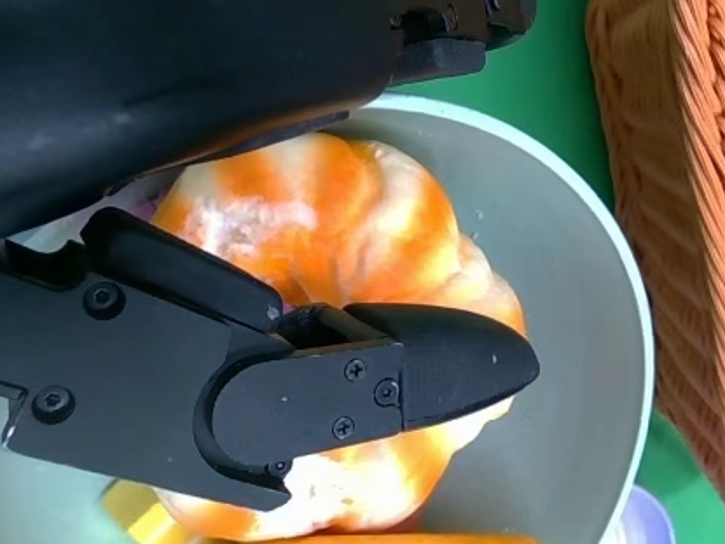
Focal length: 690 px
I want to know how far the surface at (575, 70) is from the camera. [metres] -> It's roughly 0.273 m from the lens.
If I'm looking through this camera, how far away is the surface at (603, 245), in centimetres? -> Maybe 19.2 cm.
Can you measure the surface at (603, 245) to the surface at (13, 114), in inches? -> Straight line: 6.4 in.
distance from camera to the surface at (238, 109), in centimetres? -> Roughly 8.2 cm.
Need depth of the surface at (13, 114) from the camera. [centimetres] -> Around 6.7 cm.
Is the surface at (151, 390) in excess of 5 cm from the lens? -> Yes.
